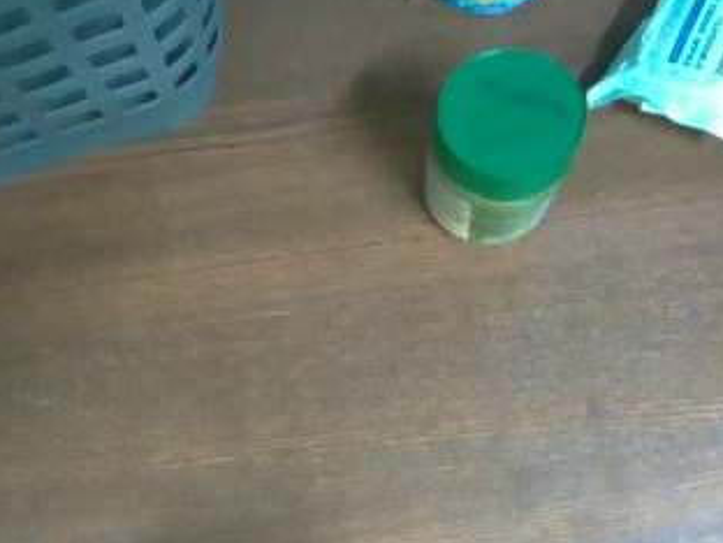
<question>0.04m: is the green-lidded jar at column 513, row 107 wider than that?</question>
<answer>yep</answer>
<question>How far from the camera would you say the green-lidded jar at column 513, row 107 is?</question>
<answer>That's 0.337m.</answer>
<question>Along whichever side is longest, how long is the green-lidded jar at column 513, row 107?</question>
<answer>0.096m or so.</answer>
